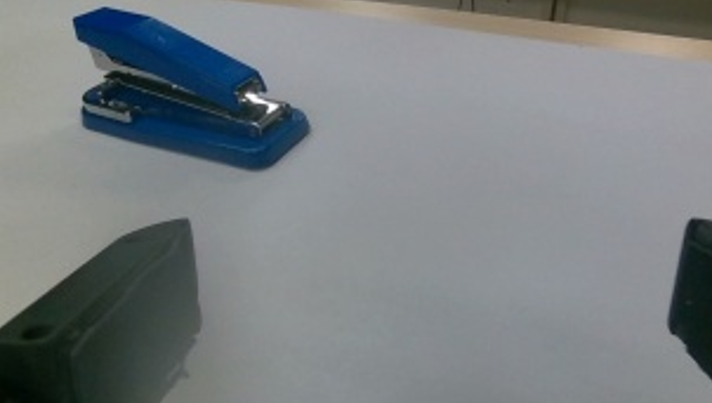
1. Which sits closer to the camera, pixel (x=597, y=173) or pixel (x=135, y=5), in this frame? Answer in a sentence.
Pixel (x=597, y=173) is the nearer one.
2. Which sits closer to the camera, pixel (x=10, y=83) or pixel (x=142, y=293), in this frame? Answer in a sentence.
Pixel (x=142, y=293) is the nearer one.
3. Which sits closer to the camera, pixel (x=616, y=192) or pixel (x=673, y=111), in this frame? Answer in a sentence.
Pixel (x=616, y=192) is the nearer one.
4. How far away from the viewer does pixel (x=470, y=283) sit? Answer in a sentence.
It's about 19 cm away.
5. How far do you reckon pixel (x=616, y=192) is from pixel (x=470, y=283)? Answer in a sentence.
It comes to 9 cm.
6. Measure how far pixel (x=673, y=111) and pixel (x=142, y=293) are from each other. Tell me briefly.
30 cm or so.
